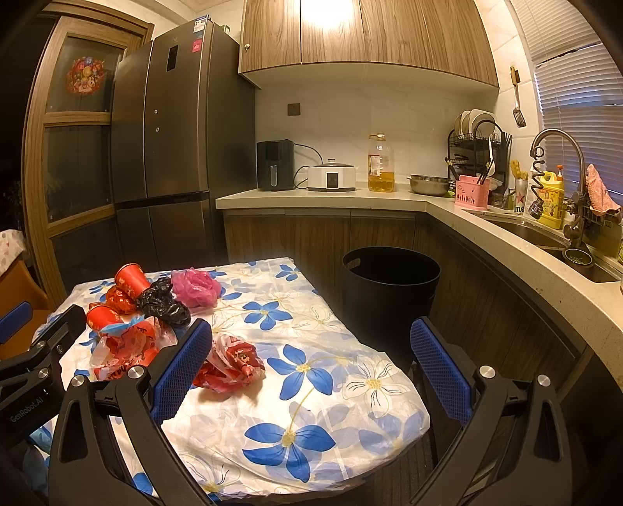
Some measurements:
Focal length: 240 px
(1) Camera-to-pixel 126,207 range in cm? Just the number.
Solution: 105.7
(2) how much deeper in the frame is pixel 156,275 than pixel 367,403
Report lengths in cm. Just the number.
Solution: 34.3
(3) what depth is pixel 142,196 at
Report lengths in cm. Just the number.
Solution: 100.4
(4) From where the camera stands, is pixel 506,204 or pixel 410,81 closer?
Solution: pixel 506,204
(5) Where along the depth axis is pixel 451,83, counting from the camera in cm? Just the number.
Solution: 98.2
